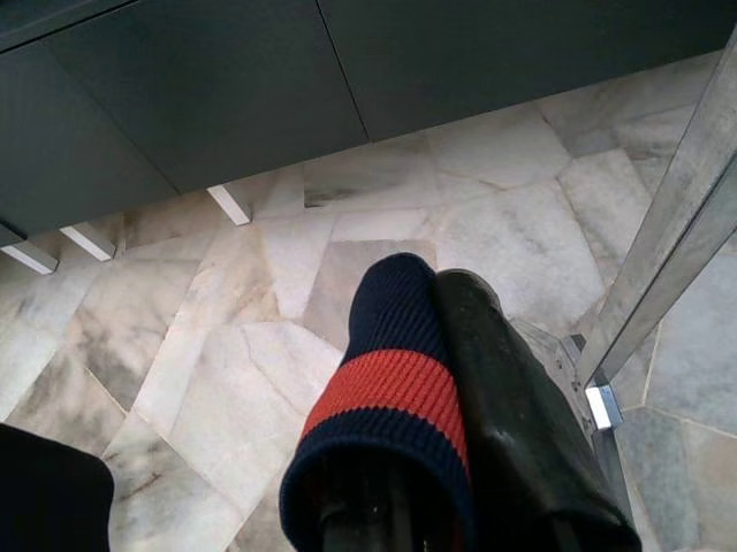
Compute the depth of the surface at x=534, y=225 in camera coordinates. [cm] Answer in JSON.
Answer:
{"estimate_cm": 86.1}
distance from the surface at x=622, y=139 to the surface at x=179, y=284 (cm)? Answer in JSON.
Answer:
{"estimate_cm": 97.4}
Roughly how far is the surface at x=534, y=225 from the surface at x=641, y=457 in the actual scene (cm)? Answer in JSON.
Answer:
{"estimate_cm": 41.1}
I want to know how far the surface at x=179, y=284 is from the camera. [cm] Answer in JSON.
Answer:
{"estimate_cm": 106.2}
